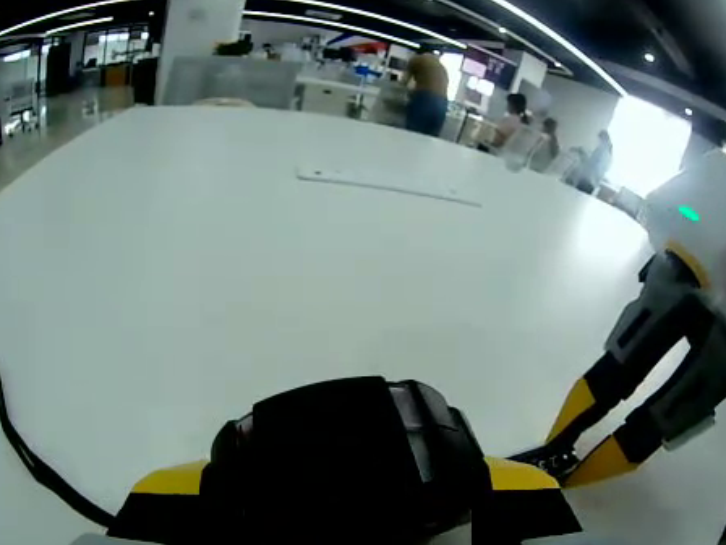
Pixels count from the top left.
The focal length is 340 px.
What is the distance between the camera and the spot at pixel 420,231? Give it in feet.

1.3

For this image, determine the depth of the spot at pixel 624,205. Give it in feet.

13.0

Order the spot at pixel 543,33 and the spot at pixel 297,287 by distance to the camera: which is closest?

spot at pixel 297,287

Is the spot at pixel 159,94 nearer to the camera than the spot at pixel 355,20, or the other way round?

spot at pixel 159,94

Let me know the depth of the spot at pixel 320,39. Give it in feet.

15.9

Find the distance between the spot at pixel 420,231 and the spot at pixel 297,287. Give it in feet.

0.6

In the actual world, the spot at pixel 624,205 is how far from the spot at pixel 159,94? Give it in feet.

23.3

Next, the distance between the spot at pixel 543,33 and the spot at pixel 320,39. Give it in feet.

12.0

